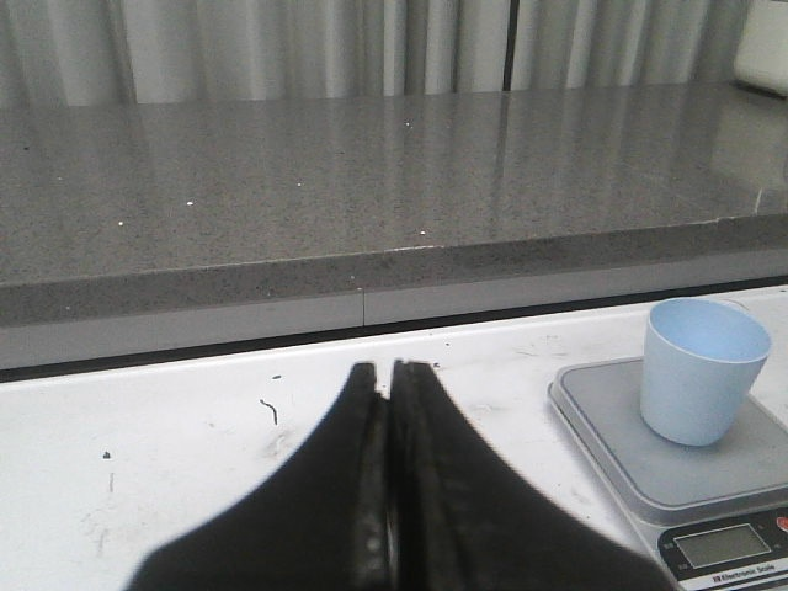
If x were measured leftward from the right edge, which of the scale at x=707, y=507 and the image centre would have the higher x, the object or the centre? The centre.
Measuring x from the photo's centre, increasing to the right, is the cup's horizontal error positive or negative? Positive.
